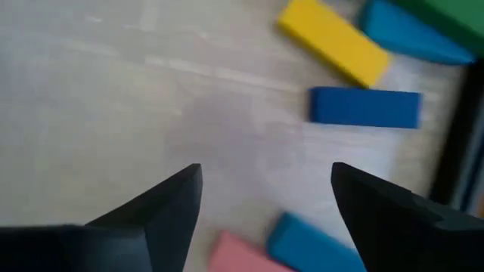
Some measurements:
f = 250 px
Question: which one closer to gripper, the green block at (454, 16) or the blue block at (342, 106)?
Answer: From the fingertips, the nearer of the green block at (454, 16) and the blue block at (342, 106) is the blue block.

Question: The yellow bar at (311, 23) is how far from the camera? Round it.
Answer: The z-distance from the camera to the yellow bar at (311, 23) is 6 in.

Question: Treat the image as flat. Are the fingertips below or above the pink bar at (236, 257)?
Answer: In the image, the fingertips are above the pink bar at (236, 257).

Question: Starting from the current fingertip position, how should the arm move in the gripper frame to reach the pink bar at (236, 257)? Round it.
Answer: In the end effector's own frame, reaching the pink bar at (236, 257) takes a move of 1 in to the left, 3 in down and 1 in forward.

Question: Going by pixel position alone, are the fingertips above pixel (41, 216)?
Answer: Yes.

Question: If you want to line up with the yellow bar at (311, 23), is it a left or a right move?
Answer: The lateral correction needed for the yellow bar at (311, 23) is to the right.

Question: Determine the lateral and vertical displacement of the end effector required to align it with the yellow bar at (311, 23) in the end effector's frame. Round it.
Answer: The sideways and vertical offset from the gripper's axis to the yellow bar at (311, 23) is 1 in to the right and 3 in up.

